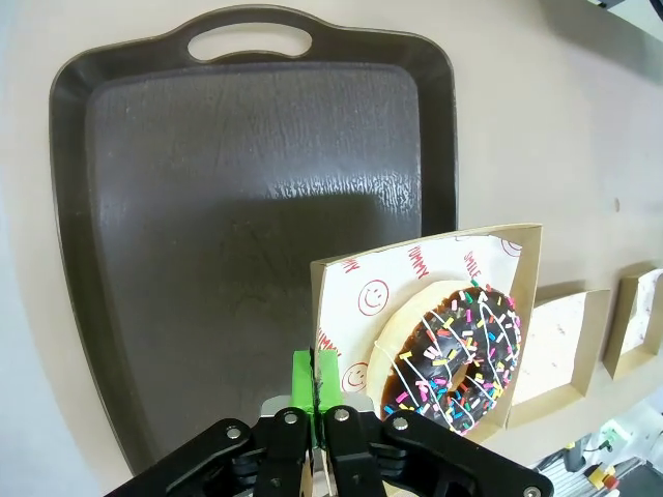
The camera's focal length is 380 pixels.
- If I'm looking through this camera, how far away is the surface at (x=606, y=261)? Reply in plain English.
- The surface at (x=606, y=261) is at a depth of 36.4 centimeters.
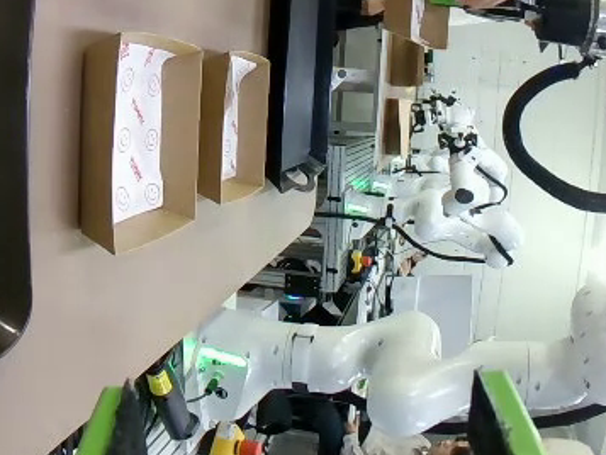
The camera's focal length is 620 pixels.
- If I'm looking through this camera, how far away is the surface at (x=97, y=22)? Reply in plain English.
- The surface at (x=97, y=22) is at a depth of 39.4 centimeters.
